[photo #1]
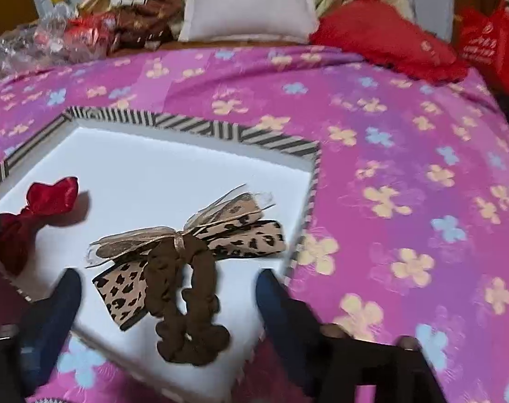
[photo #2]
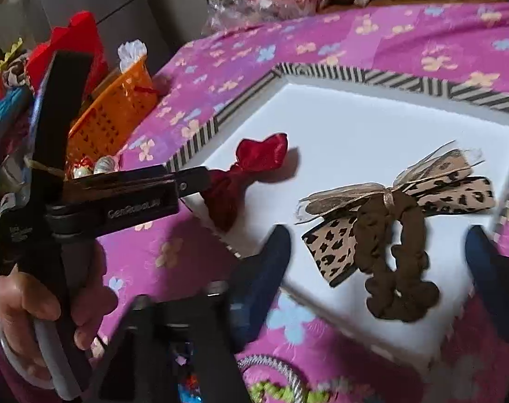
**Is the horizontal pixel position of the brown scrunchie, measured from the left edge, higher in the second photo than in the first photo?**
yes

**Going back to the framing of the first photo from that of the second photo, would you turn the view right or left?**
right

